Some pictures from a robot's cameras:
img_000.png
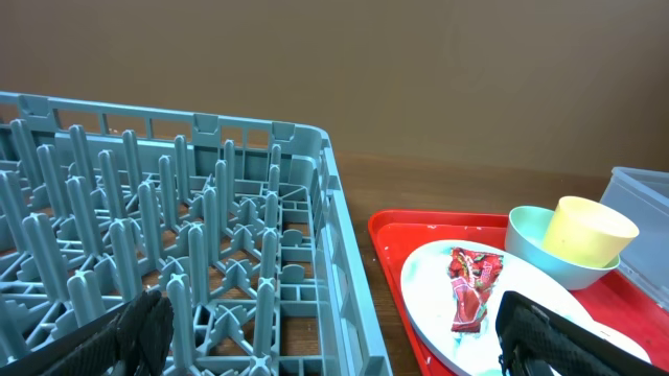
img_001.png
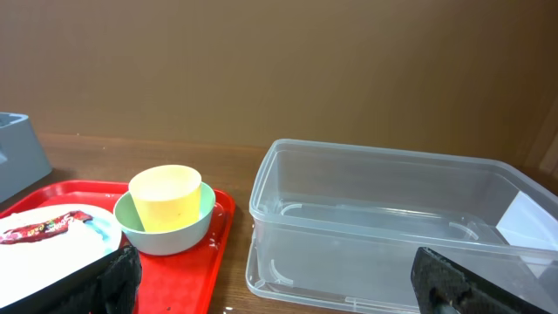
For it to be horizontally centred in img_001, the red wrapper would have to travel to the right.
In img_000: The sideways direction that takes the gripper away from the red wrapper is left.
